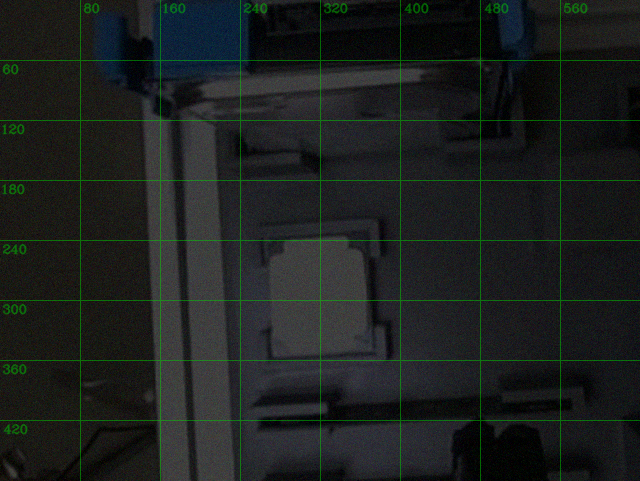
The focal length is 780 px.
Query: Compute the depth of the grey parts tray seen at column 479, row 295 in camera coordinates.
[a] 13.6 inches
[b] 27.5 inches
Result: a
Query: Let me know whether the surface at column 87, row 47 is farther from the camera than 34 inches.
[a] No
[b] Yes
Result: b
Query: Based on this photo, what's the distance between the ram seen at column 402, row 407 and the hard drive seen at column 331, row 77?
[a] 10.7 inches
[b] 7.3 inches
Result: b
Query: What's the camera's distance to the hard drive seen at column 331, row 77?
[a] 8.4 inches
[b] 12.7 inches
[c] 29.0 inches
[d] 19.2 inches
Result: a
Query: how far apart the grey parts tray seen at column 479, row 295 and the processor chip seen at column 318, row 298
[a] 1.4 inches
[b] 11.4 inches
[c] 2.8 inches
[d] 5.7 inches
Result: c
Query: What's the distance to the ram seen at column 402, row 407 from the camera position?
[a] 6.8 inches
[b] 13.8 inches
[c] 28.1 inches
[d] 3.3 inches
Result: b
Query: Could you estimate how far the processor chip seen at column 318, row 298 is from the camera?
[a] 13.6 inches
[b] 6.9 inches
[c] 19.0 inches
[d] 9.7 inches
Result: a
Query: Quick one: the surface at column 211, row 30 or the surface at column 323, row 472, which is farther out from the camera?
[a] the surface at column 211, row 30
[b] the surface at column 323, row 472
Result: b
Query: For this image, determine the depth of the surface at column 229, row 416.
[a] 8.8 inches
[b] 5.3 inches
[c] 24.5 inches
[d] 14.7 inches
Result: d
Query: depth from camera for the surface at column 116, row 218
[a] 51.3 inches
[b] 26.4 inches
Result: a
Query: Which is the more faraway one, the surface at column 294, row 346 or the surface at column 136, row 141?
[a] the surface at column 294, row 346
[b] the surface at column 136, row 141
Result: b
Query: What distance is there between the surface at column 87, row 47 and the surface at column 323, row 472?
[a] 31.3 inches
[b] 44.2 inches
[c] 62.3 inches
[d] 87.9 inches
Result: b
